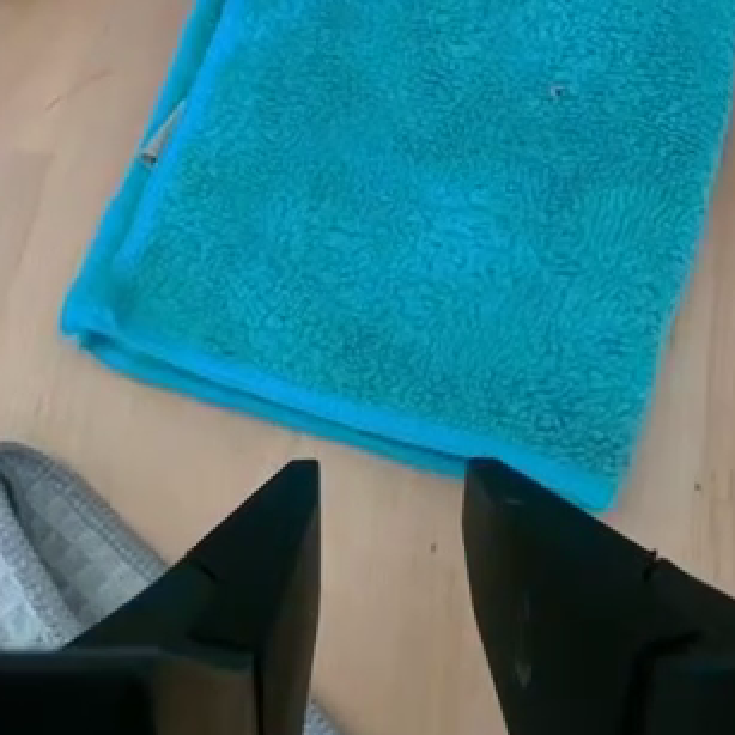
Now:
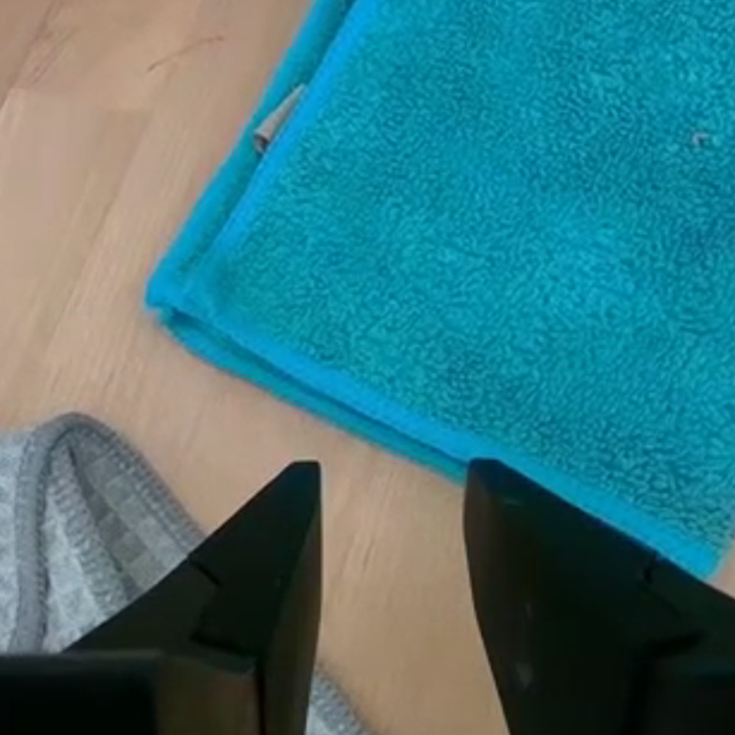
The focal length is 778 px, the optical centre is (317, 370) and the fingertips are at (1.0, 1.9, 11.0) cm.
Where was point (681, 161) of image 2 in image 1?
[542, 114]
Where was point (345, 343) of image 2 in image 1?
[245, 337]
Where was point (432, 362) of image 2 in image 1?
[327, 342]
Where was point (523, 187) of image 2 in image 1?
[398, 163]
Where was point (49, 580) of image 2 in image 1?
out of view
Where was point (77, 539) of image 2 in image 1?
[13, 559]
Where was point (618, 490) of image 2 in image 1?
[507, 435]
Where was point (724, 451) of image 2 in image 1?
[604, 382]
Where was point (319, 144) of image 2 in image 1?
[202, 154]
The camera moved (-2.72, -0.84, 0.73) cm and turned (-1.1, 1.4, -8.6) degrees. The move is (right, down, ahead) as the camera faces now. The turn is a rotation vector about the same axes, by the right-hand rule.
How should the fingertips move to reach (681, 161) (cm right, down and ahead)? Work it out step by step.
Match in image 1: (542, 114)
Lens distortion: small
Corrected for the turn = (542, 114) rotated by (1.1, -1.4, 8.6) degrees = (560, 135)
Shift in x = 560 - 681 = -121 px
Pixels from centre = 560 - 317 = 243 px
Depth = (focal length × move right - pixels from centre × move ahead) / shift = (778 × (-2.72) - 243 × 0.73) / (-121) = (-2116.16 - 177.39) / (-121) = -2293.55 / (-121) = 19.0 cm
Right of the camera = (x - centre x) × depth / focal length = (681 - 317) × 19.0 / 778 = 8.9 cm
Down from the camera = (y - centre y) × depth / focal length = (161 - 370) × 19.0 / 778 = -5.1 cm
From the fingertips = (right, down, depth) - fingertips = (8.9, -5.1, 19.0) - (1.0, 1.9, 11.0) = (7.9, -7.0, 8.0) cm
Is that point where the fingertips would close? no
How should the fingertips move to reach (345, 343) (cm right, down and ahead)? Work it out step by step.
Match in image 1: (245, 337)
Lens distortion: small
Corrected for the turn = (245, 337) rotated by (1.1, -1.4, 8.6) degrees = (233, 310)
Shift in x = 233 - 345 = -112 px
Pixels from centre = 233 - 317 = -84 px
Depth = (focal length × move right - pixels from centre × move ahead) / shift = (778 × (-2.72) - (-84) × 0.73) / (-112) = (-2116.16 - (-61.32)) / (-112) = -2054.84 / (-112) = 18.3 cm
Right of the camera = (x - centre x) × depth / focal length = (345 - 317) × 18.3 / 778 = 0.7 cm
Down from the camera = (y - centre y) × depth / focal length = (343 - 370) × 18.3 / 778 = -0.6 cm
From the fingertips = (right, down, depth) - fingertips = (0.7, -0.6, 18.3) - (1.0, 1.9, 11.0) = (-0.3, -2.5, 7.3) cm
Is that point where the fingertips would close? no
